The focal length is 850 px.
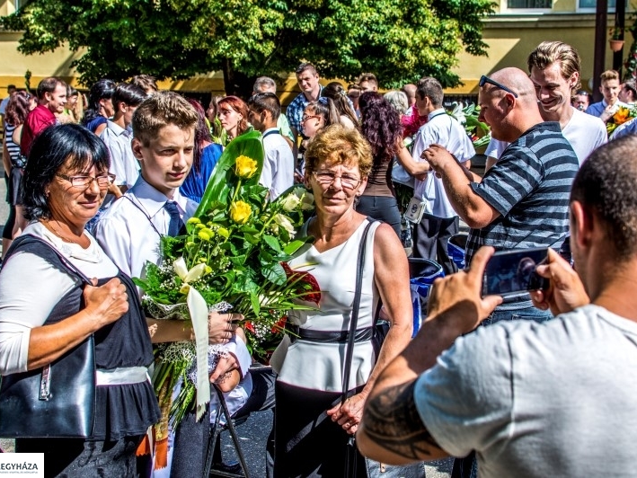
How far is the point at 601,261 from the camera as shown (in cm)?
171

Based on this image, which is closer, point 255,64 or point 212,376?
point 212,376

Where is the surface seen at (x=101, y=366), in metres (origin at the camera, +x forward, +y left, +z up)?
(2.89, 0.74, -0.43)

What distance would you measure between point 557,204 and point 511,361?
7.55ft

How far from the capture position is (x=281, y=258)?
3.34 m

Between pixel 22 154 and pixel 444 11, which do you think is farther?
pixel 444 11

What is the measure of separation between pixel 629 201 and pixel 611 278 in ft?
0.51

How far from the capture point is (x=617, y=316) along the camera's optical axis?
1.65 m

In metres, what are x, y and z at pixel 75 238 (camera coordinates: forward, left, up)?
(3.03, 0.87, 0.00)

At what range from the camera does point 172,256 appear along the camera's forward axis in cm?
328

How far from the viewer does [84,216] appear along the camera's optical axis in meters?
3.05

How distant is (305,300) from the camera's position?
340cm

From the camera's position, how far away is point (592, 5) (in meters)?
24.3

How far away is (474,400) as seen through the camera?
5.38 feet

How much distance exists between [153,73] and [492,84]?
62.8 feet

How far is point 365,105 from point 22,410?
565cm

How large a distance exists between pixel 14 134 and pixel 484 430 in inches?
338

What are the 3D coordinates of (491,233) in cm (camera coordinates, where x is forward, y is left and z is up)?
(382, -77, 3)

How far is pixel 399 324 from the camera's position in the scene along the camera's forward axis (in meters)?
3.32

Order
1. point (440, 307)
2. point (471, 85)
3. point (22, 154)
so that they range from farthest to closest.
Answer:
1. point (471, 85)
2. point (22, 154)
3. point (440, 307)

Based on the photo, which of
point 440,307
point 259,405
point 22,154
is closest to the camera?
point 440,307

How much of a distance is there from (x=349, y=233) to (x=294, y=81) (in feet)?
75.6

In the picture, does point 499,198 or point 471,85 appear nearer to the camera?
point 499,198
